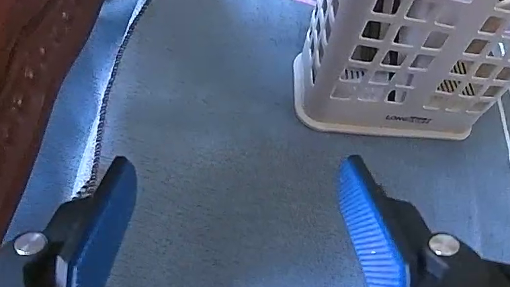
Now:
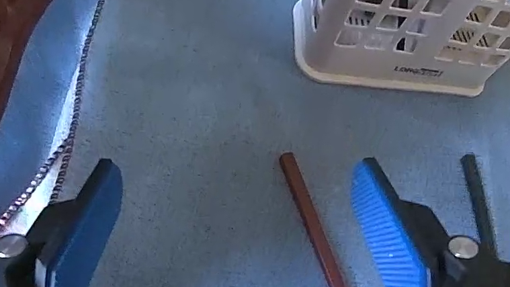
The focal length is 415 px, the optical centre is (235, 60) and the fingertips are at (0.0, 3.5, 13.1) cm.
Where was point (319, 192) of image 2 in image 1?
[318, 229]
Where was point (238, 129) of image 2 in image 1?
[242, 173]
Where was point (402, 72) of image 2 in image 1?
[393, 120]
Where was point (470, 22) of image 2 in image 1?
[454, 74]
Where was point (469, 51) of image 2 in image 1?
[455, 100]
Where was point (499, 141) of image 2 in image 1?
[485, 181]
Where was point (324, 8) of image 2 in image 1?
[321, 65]
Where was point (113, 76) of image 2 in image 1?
[131, 124]
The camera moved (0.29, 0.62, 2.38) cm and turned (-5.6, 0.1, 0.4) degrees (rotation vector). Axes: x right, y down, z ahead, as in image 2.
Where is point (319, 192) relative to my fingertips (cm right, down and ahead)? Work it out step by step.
Match in image 1: (318, 229)
Lens distortion: too large to triangulate
Depth by eye ≈ 19.6 cm
Right of the camera ≈ 4.2 cm
Down from the camera ≈ 6.6 cm
From the fingertips = (right, down, depth) − fingertips = (4.2, 6.6, 19.6) − (0.0, 3.5, 13.1) = (4.2, 3.1, 6.5) cm
Between the fingers? no
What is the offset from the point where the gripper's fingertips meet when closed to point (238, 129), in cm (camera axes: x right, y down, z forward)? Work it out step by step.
Match in image 1: (242, 173)
Lens distortion: small
Corrected for the turn = (242, 173) rotated by (5.6, -0.1, -0.4) degrees = (242, 130)
Parallax in x = 242 − 238 = 4 px, too small to triangulate
Depth by eye ≈ 20.9 cm
Right of the camera = (x − centre x) × depth ÷ focal length = (238 − 235) × 20.9 ÷ 415 = 0.2 cm
Down from the camera = (y − centre y) × depth ÷ focal length = (129 − 60) × 20.9 ÷ 415 = 3.5 cm
From the fingertips = (right, down, depth) − fingertips = (0.2, 3.5, 20.9) − (0.0, 3.5, 13.1) = (0.2, 0.0, 7.8) cm
Between the fingers? no
